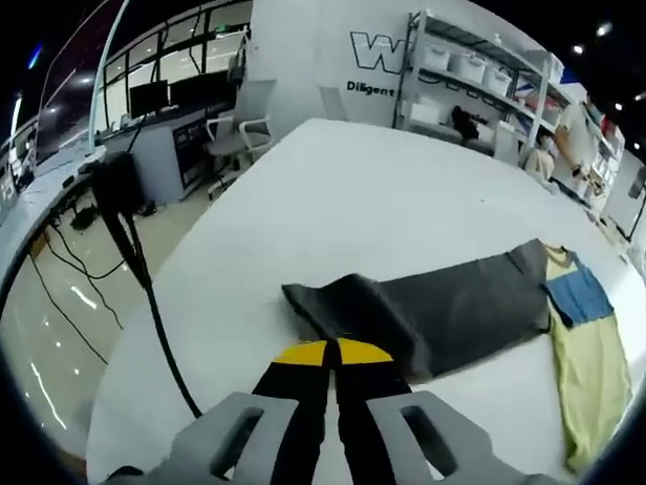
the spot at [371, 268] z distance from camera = 22.0 centimetres
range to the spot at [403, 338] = 13.9 centimetres
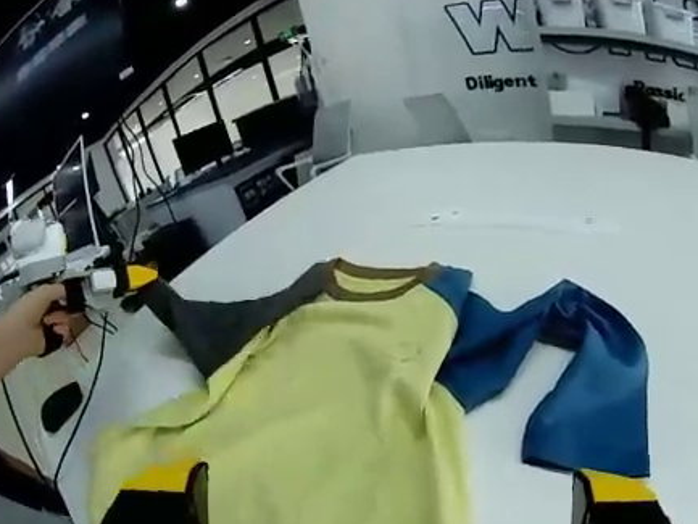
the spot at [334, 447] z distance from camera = 20.8 centimetres
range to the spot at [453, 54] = 213.7 centimetres
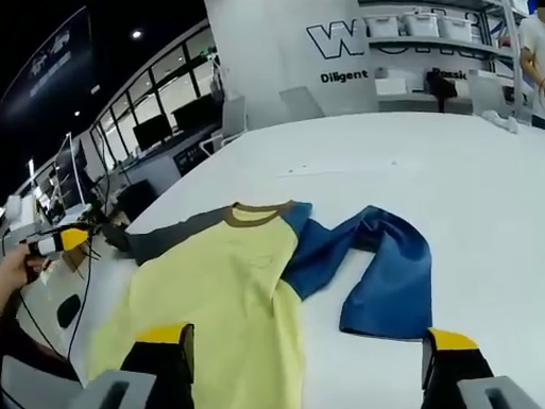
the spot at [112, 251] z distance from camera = 49.8 centimetres
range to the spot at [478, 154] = 35.8 centimetres
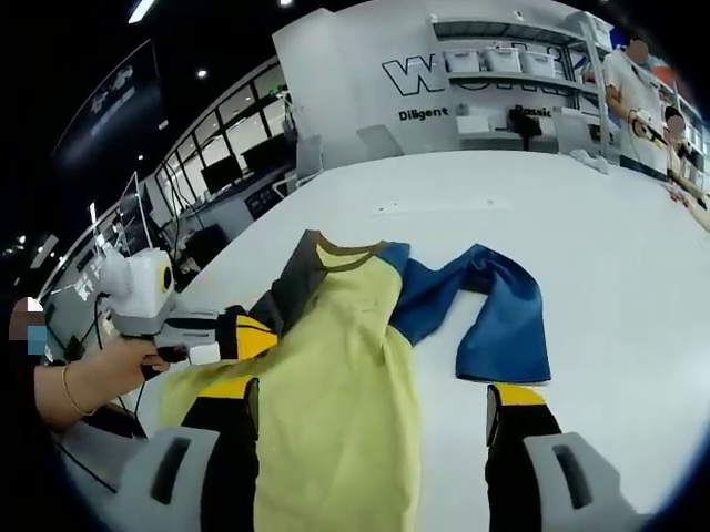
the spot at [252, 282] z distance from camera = 40.1 centimetres
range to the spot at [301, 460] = 14.4 centimetres
